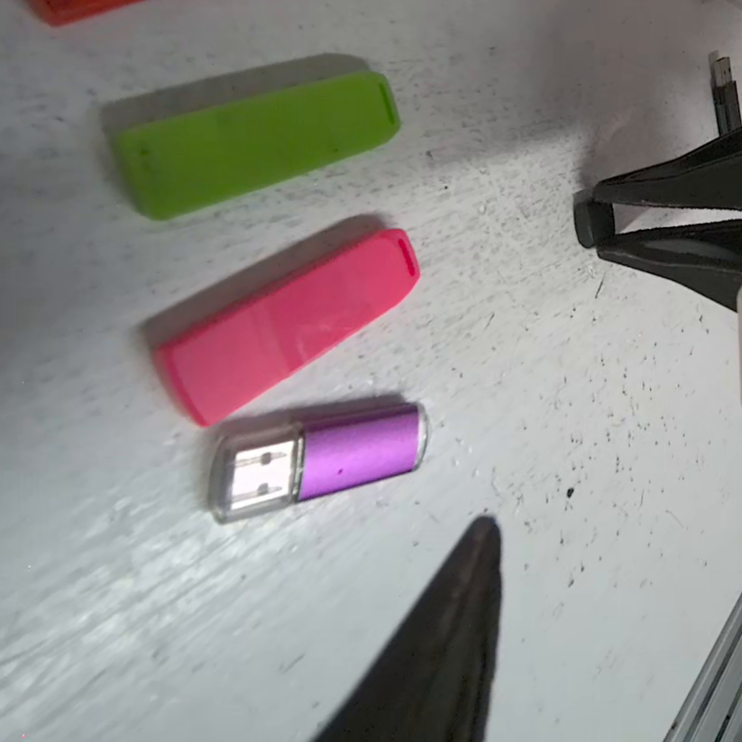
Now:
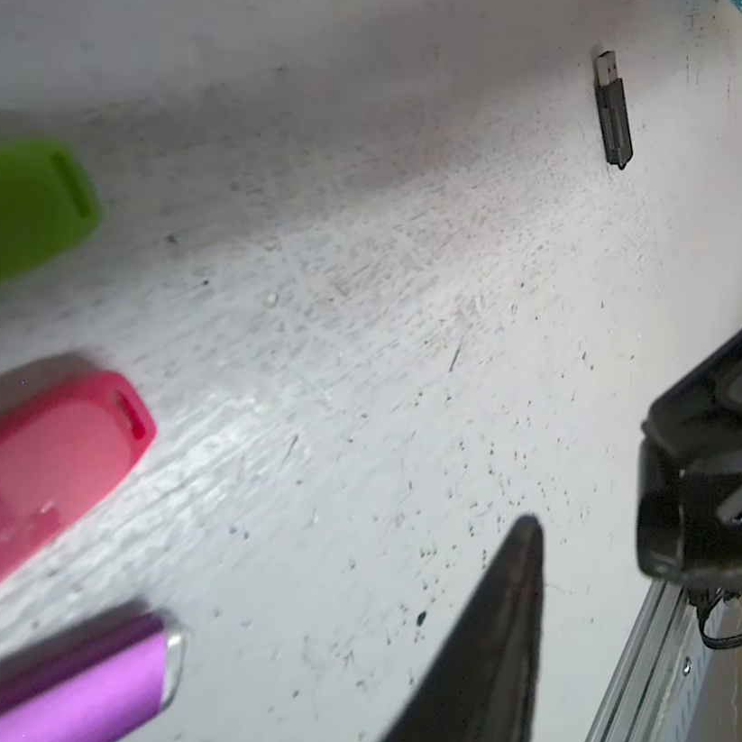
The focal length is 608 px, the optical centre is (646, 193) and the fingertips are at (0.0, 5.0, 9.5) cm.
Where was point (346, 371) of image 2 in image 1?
[525, 275]
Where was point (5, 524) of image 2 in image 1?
[347, 305]
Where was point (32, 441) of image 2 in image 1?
[362, 258]
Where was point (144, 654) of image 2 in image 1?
[408, 425]
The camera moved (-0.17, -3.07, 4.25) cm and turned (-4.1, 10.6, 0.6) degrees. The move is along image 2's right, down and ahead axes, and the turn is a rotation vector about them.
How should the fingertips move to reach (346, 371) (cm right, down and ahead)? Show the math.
Same point in image 1: (525, 275)
Lens distortion: small
Without the rotation = (525, 275) rotated by (4.1, -10.6, -0.6) degrees = (404, 236)
Shift in y = 236 - 371 = -135 px
Pixels from centre = 236 - 193 = 43 px
Depth = (focal length * move down - pixels from centre * move ahead) / shift = (608 * (-3.07) - 43 * 4.25) / (-135) = (-1866.56 - 182.75) / (-135) = -2049.31 / (-135) = 15.2 cm
Right of the camera ~ -7.5 cm
Down from the camera ~ 4.2 cm
From the fingertips = (right, down, depth) - fingertips = (-7.5, 4.2, 15.2) - (0.0, 5.0, 9.5) = (-7.5, -0.8, 5.7) cm
Between the fingers? no
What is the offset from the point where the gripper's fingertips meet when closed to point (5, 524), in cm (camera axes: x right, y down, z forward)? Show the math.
Same point in image 1: (347, 305)
Lens distortion: small
Without the rotation = (347, 305) rotated by (4.1, -10.6, -0.6) degrees = (197, 275)
Shift in y = 275 - 524 = -249 px
Pixels from centre = 275 - 193 = 82 px
Depth = (focal length * move down - pixels from centre * move ahead) / shift = (608 * (-3.07) - 82 * 4.25) / (-249) = (-1866.56 - 348.5) / (-249) = -2215.06 / (-249) = 8.9 cm
Right of the camera ~ -9.4 cm
Down from the camera ~ 4.6 cm
From the fingertips = (right, down, depth) - fingertips = (-9.4, 4.6, 8.9) - (0.0, 5.0, 9.5) = (-9.4, -0.4, -0.6) cm
Between the fingers? no
